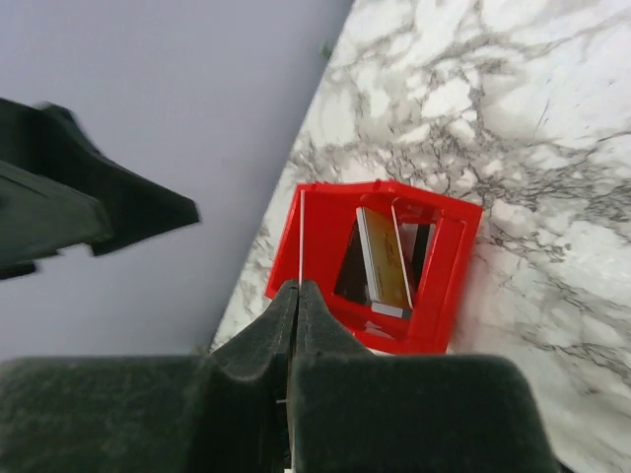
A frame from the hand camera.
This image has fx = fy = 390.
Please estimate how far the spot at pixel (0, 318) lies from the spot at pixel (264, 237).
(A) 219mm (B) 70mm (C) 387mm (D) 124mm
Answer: (C) 387mm
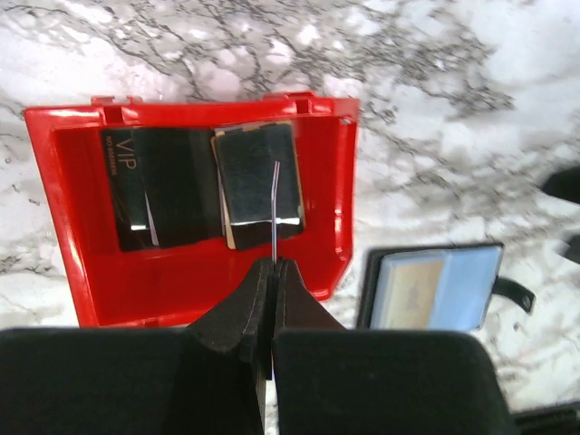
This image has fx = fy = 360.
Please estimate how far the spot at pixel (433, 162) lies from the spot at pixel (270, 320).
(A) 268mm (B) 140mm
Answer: (A) 268mm
